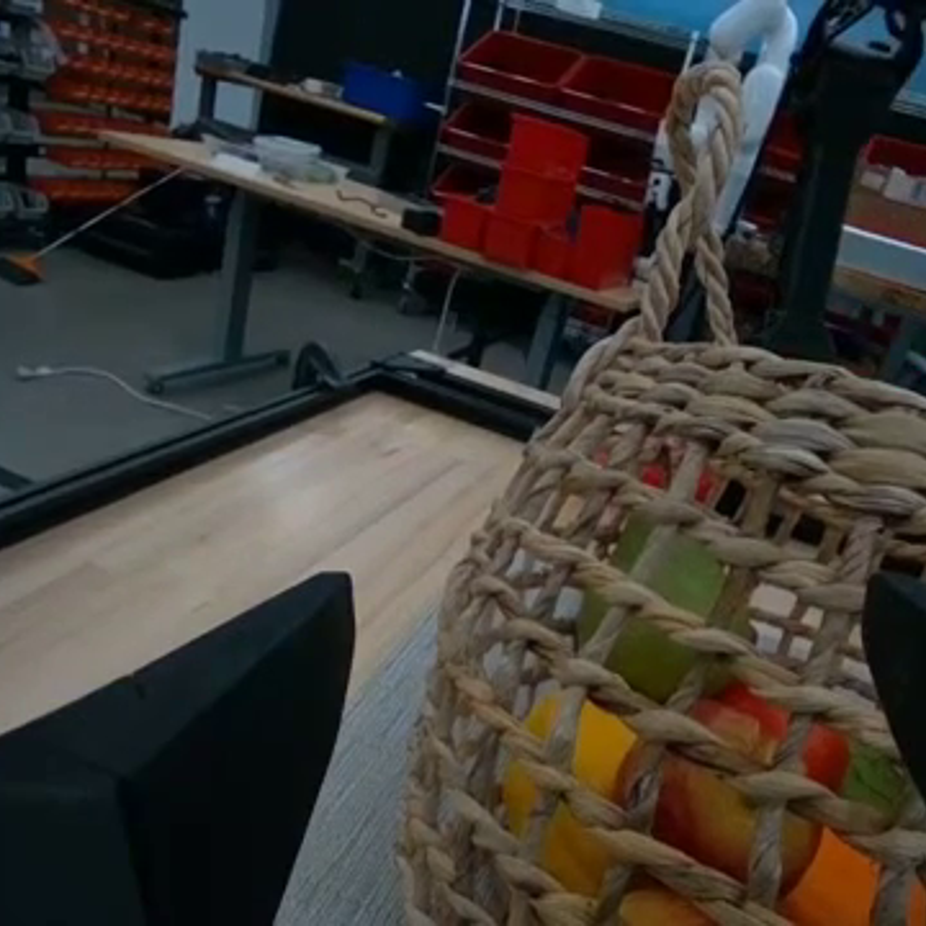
From the wrist camera view, is the basket at (736, 477) on the gripper's left side? Answer yes or no.

No.

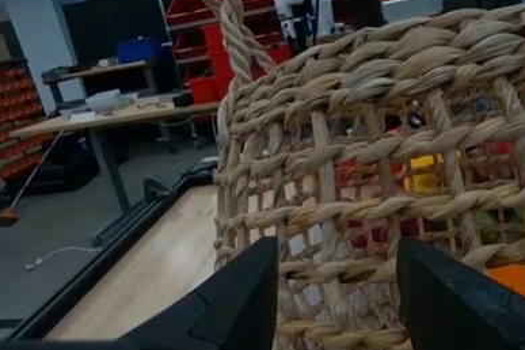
From the wrist camera view, is the basket at (394, 140) on the gripper's left side? Answer yes or no.

No.

